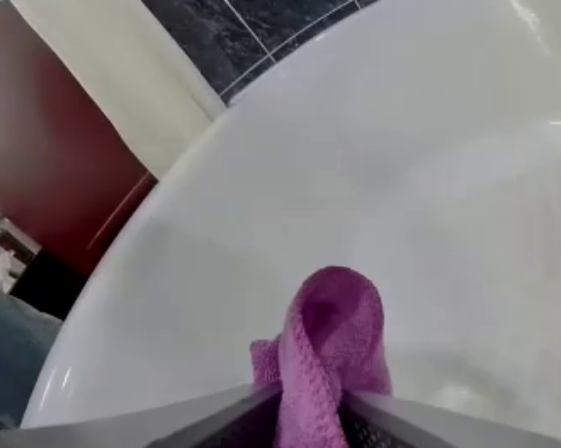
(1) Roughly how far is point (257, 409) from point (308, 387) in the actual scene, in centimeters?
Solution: around 1.9 cm
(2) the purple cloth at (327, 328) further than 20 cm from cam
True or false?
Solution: false
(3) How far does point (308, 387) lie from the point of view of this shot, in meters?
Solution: around 0.079 m
